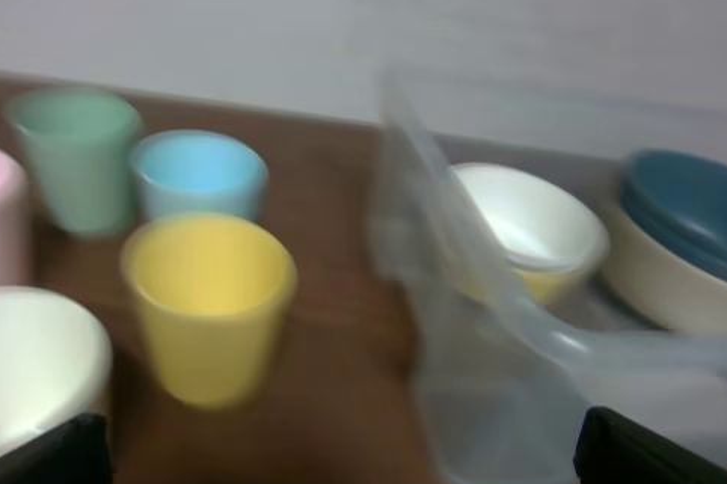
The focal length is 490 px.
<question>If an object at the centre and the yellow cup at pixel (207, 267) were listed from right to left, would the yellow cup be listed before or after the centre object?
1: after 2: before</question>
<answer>1: after</answer>
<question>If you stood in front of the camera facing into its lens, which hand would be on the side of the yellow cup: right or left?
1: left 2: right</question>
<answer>2: right</answer>
